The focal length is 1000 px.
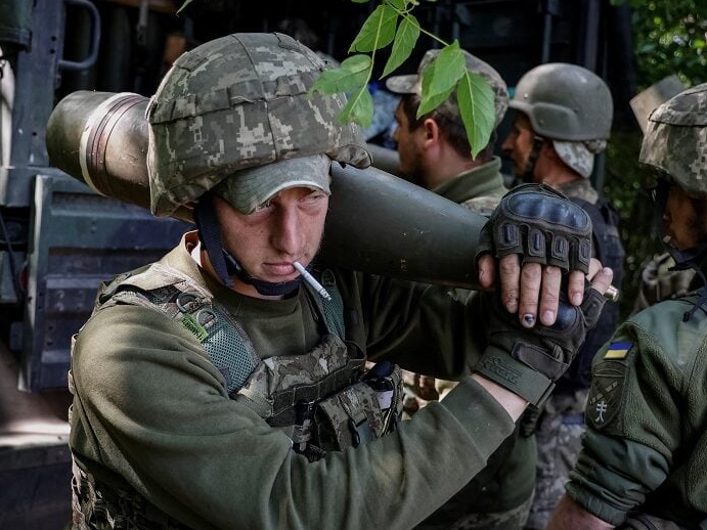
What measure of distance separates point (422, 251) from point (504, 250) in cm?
30

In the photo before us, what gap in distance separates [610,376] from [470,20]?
2868 mm

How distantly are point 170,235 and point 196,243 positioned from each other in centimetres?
164

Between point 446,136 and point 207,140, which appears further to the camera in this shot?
point 446,136

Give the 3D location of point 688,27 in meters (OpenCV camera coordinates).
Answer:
(1.92, -1.37, 5.76)

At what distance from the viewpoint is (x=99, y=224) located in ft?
10.9

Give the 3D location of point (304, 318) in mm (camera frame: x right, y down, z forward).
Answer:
(-96, 105, 1959)

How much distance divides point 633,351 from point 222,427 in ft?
3.14

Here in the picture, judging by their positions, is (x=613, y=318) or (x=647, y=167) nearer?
(x=647, y=167)

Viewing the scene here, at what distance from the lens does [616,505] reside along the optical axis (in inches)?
82.0

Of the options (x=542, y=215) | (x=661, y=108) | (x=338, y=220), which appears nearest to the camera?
(x=542, y=215)

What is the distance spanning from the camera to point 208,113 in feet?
5.61

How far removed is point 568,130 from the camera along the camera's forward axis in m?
3.97

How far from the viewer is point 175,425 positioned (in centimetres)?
156

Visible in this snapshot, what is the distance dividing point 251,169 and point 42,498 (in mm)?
1968

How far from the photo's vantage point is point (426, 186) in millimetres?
3505

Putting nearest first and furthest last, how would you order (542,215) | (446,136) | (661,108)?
(542,215) < (661,108) < (446,136)

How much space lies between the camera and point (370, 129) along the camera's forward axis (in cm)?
457

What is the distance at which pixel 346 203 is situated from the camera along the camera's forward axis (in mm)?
2005

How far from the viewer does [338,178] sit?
2.00 meters

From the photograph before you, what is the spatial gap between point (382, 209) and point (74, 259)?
1606mm

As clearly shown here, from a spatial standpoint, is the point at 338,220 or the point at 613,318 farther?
the point at 613,318

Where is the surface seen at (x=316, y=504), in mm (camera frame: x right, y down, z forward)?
(-56, 368, 1541)
